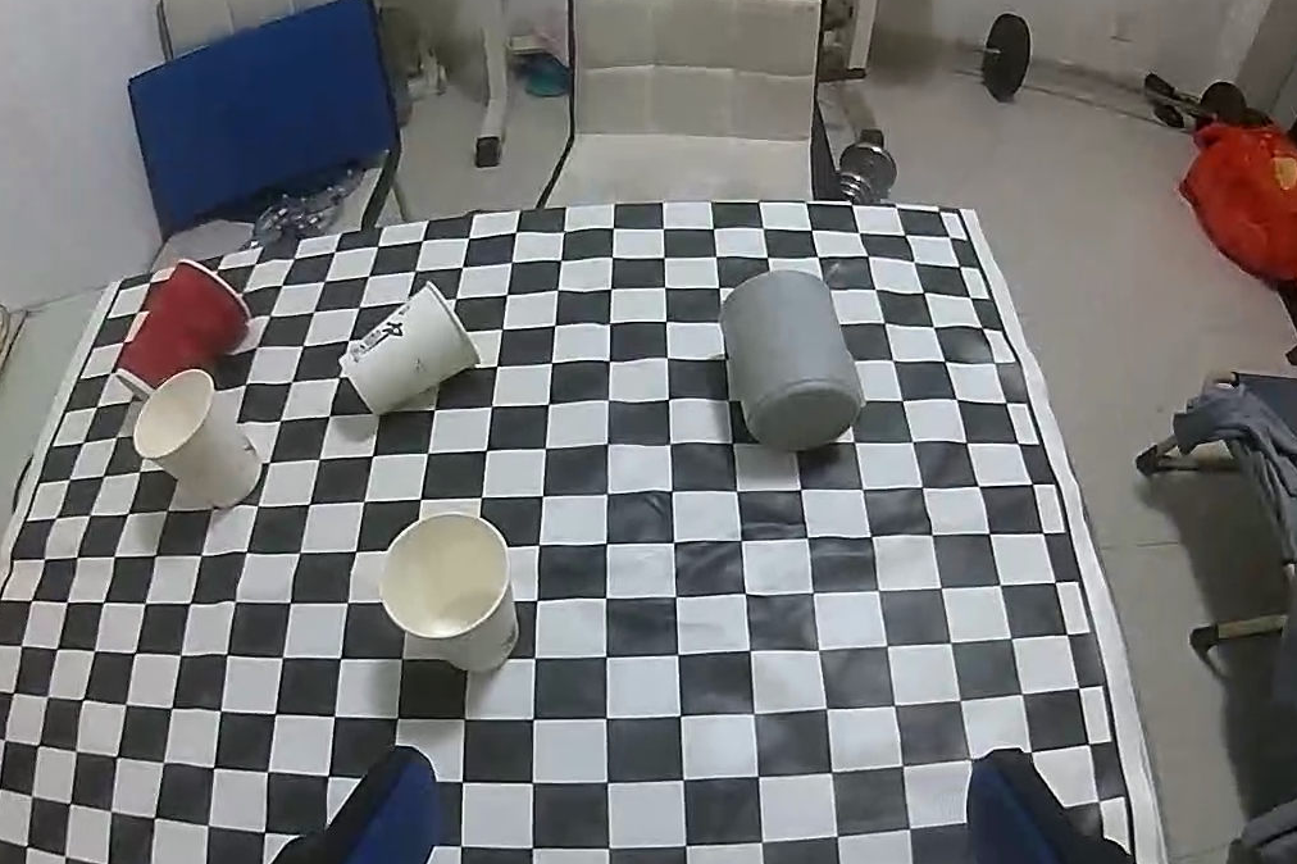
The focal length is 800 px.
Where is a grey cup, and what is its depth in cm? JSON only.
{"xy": [795, 383], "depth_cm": 56.1}
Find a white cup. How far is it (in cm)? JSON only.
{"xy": [446, 592], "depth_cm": 51.8}
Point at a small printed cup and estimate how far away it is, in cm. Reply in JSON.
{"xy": [418, 349], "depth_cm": 59.1}
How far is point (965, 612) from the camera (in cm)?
54.9
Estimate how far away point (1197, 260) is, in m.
2.23
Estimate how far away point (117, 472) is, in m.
0.57
